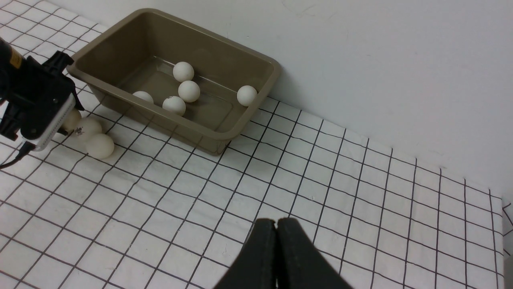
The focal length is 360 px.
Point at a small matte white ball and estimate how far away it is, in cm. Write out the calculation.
Position in the image: (189, 91)
Edges: (178, 91), (200, 91)
Apparent span = 200 - 178 = 22 px
Physical span ~ 4.0 cm
Depth = focal length * physical span / apparent span = 360 * 4.0 / 22 = 65.5 cm
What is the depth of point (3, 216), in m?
0.50
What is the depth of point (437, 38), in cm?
53.3
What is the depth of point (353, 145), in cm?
69.6
